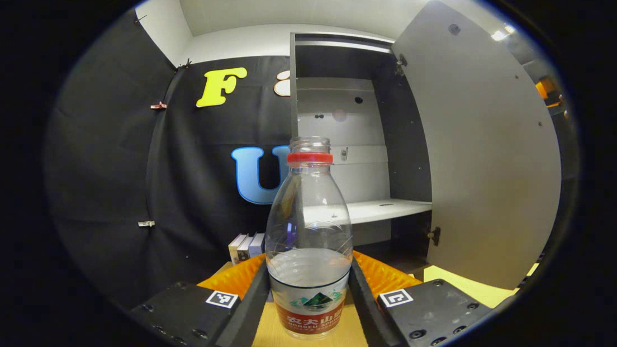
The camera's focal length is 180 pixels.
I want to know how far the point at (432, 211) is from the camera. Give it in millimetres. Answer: 386 millimetres.
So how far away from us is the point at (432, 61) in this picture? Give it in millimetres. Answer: 283 millimetres.
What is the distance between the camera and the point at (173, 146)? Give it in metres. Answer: 0.734 metres.
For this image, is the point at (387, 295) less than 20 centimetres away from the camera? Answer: Yes.
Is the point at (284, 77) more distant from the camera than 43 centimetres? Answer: Yes.
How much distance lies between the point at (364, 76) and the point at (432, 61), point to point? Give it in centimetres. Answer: 43.2 centimetres.
